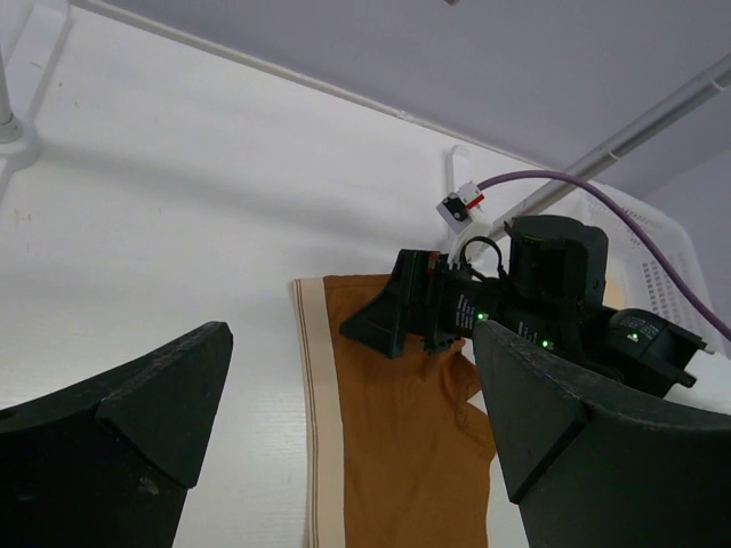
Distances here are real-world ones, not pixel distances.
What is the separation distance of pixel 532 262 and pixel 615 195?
45.9 cm

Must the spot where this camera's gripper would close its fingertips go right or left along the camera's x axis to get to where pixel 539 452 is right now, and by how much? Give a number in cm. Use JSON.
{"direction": "right", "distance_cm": 4.3}

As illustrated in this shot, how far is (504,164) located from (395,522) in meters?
0.588

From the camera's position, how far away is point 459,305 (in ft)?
1.356

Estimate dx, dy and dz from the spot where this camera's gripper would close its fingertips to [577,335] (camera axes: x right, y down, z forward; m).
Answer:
(0.163, 0.025, 0.186)

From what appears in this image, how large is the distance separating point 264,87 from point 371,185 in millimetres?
193

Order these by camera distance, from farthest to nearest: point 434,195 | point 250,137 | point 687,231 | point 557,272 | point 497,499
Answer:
point 687,231 > point 434,195 > point 250,137 > point 497,499 > point 557,272

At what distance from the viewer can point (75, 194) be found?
43.4 centimetres

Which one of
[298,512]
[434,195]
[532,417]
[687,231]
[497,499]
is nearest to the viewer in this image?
[532,417]

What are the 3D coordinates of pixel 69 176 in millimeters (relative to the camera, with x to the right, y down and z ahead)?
(-296, -103, 437)

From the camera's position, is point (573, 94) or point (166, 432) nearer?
point (166, 432)

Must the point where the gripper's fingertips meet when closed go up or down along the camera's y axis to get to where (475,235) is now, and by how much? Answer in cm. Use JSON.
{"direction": "up", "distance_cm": 5.8}

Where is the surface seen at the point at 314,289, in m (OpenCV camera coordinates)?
(-0.062, 0.010, 0.512)

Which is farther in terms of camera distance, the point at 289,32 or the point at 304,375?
the point at 289,32

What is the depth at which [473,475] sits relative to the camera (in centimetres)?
50.8

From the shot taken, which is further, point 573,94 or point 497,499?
point 573,94

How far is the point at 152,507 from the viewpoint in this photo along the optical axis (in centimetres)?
9.7

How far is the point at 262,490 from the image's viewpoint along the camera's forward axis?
1.345 ft

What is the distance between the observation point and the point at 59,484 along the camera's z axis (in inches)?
2.71

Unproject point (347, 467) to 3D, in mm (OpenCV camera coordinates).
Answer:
(-21, 190, 452)

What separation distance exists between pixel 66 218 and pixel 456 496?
1.609ft

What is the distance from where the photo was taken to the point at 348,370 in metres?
0.492

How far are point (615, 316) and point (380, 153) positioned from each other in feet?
1.323

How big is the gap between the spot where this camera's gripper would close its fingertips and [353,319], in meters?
0.307

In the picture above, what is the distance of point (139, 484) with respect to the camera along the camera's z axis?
0.303 ft

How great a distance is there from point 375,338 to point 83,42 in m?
0.464

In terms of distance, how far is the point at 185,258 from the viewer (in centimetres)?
45.9
